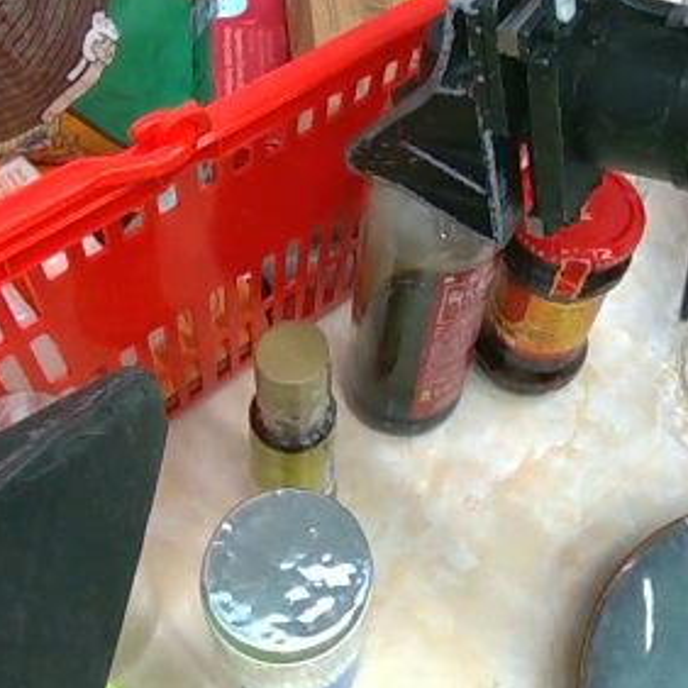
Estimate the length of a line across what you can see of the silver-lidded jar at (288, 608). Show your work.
Physical size ≈ 5.5 cm
Endpoints: (212, 637), (372, 577)
Size in pixels = √((372 - 212)² + (637 - 577)²) = 171 px
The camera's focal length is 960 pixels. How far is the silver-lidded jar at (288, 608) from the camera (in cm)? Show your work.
Depth = focal length × physical size / size in pixels = 960 × 5.5 / 171 = 30.9 cm
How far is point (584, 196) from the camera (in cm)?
33.0
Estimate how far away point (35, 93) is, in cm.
44.0
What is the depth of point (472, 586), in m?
0.472
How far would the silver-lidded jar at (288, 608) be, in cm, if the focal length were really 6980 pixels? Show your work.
Depth = focal length × physical size / size in pixels = 6980 × 5.5 / 171 = 224.5 cm
